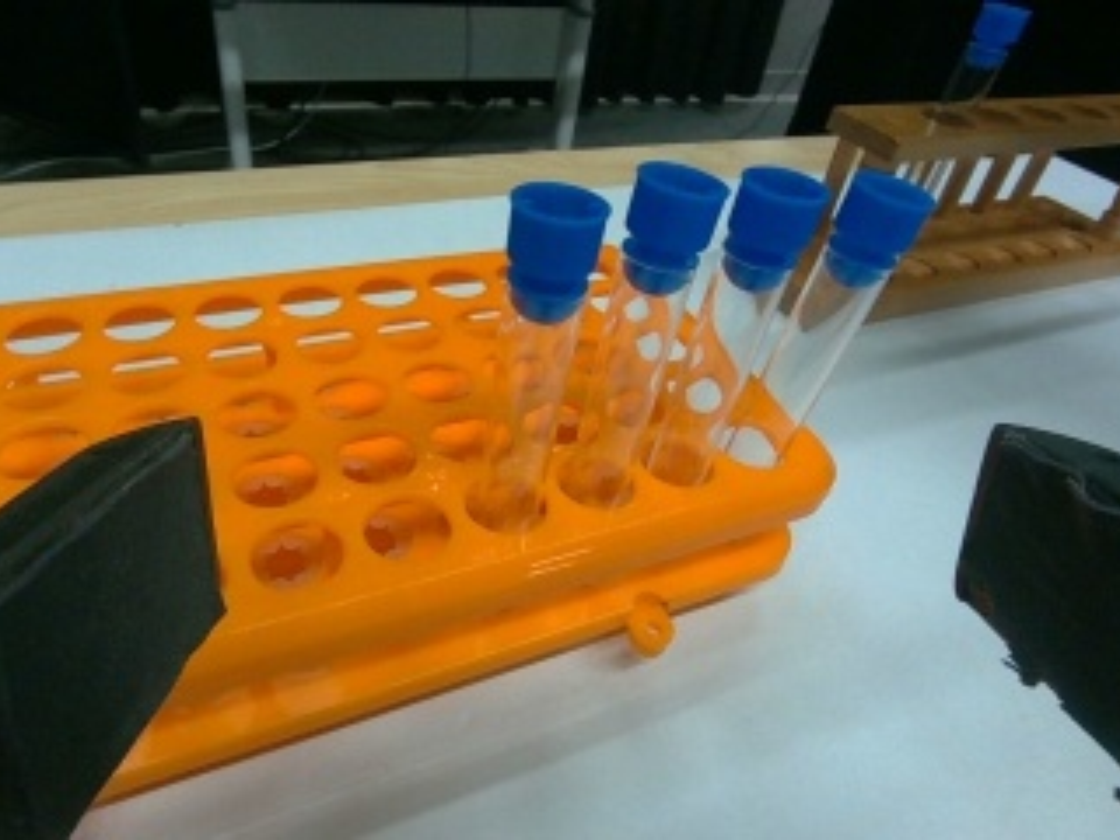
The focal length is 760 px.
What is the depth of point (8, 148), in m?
1.686
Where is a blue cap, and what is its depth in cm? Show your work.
Position in the image: (558, 211)
Opposite edges: (548, 321), (562, 182)
Size in pixels = sqrt((562 - 548)**2 + (321 - 182)**2) = 140 px
Actual size ~ 2.3 cm
Distance = focal length * actual size / size in pixels = 760 * 2.3 / 140 = 12.5 cm
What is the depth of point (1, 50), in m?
1.486
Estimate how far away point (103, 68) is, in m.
1.387
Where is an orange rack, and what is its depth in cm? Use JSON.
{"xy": [393, 603], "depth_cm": 14.7}
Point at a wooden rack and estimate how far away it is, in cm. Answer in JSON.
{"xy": [1006, 243], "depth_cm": 39.1}
